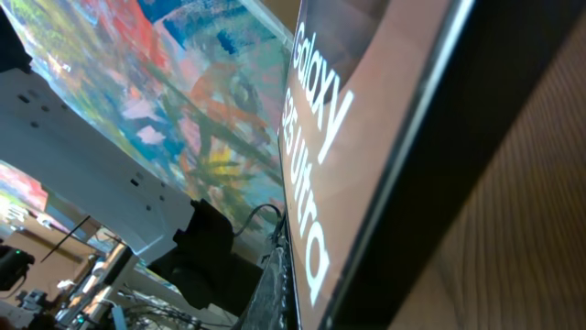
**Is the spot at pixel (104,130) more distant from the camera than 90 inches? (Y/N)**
N

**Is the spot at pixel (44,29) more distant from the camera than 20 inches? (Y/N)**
Y

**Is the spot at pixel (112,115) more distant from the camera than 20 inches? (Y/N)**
Y

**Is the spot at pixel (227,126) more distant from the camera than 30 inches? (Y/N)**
Y

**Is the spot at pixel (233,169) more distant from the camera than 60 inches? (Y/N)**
N

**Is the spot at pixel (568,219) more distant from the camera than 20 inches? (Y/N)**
N

